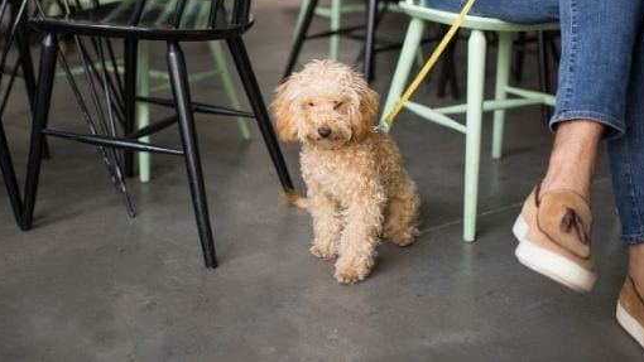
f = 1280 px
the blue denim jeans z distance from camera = 228 cm
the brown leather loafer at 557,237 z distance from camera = 217 cm
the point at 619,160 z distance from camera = 231 cm
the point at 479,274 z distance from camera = 265 cm
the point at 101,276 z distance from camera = 266 cm
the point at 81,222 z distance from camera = 296 cm
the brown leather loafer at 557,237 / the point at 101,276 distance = 98 cm
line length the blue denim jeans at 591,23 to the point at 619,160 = 26 cm
